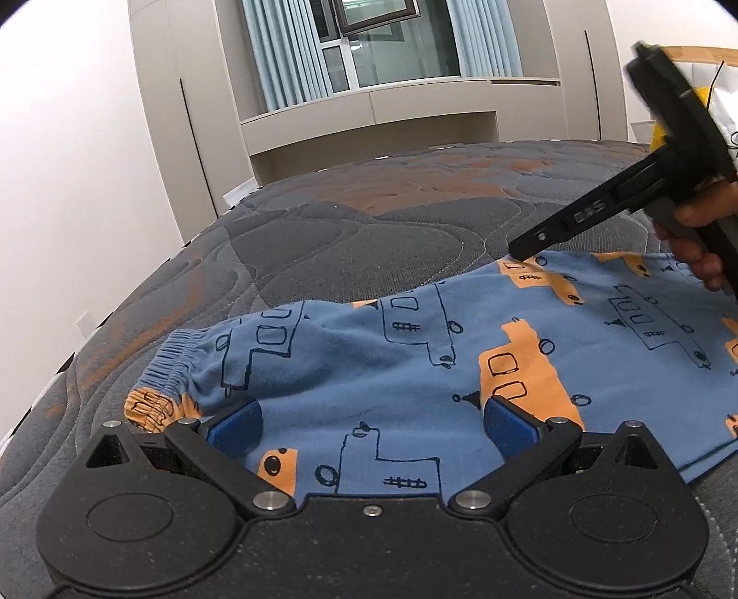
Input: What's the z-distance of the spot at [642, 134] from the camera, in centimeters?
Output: 115.9 cm
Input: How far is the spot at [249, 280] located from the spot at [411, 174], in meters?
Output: 0.537 m
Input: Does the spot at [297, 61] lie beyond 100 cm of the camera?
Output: Yes
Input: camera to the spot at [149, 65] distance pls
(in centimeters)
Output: 122.0 cm
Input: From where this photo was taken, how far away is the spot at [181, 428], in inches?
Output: 3.4 in
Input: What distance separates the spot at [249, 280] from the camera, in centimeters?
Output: 38.6 cm
